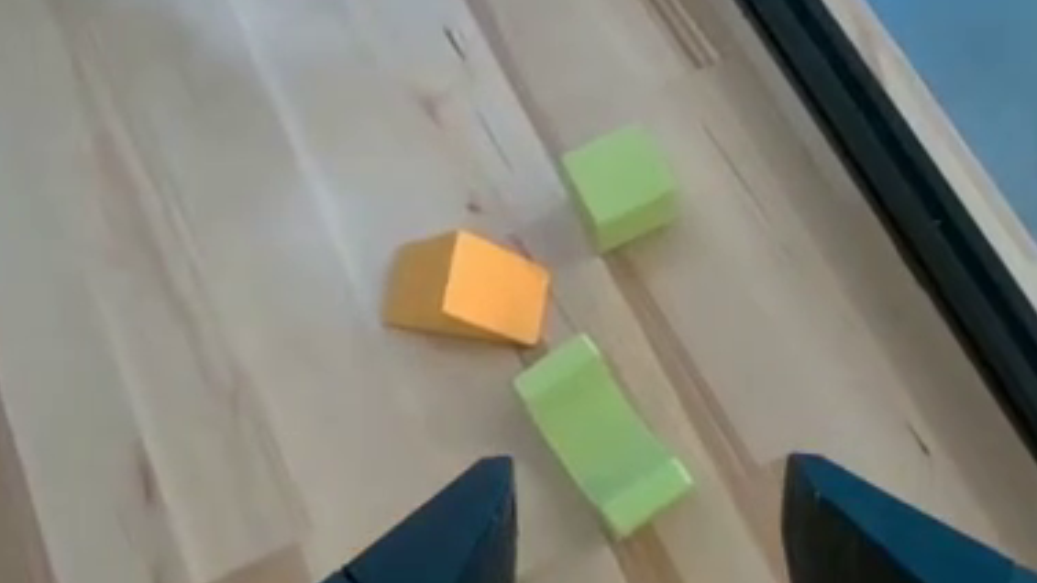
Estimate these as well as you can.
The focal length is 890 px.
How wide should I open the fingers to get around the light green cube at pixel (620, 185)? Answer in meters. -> 0.034
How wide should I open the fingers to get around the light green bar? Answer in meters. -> 0.031
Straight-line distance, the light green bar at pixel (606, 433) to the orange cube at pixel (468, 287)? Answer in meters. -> 0.068
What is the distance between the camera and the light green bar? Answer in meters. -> 0.303
